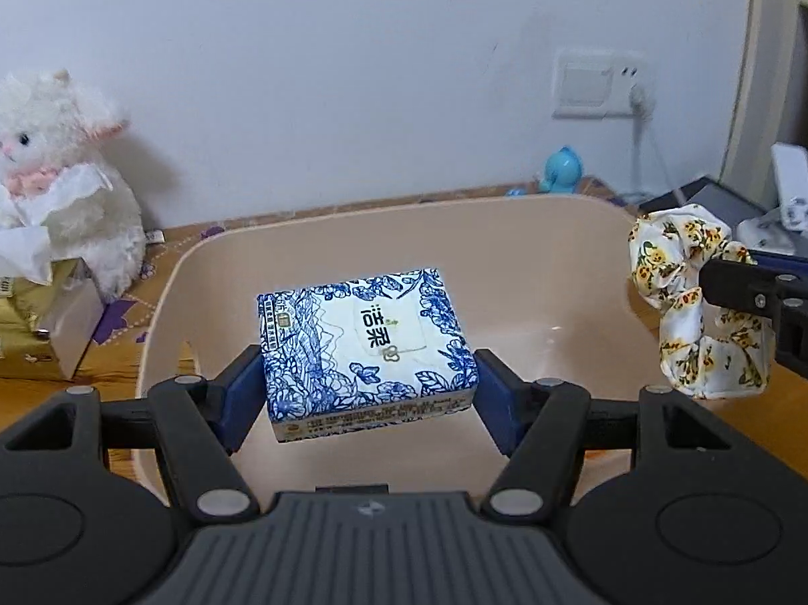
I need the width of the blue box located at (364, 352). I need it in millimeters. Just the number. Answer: 58
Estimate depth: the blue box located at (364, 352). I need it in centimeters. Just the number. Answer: 14.1
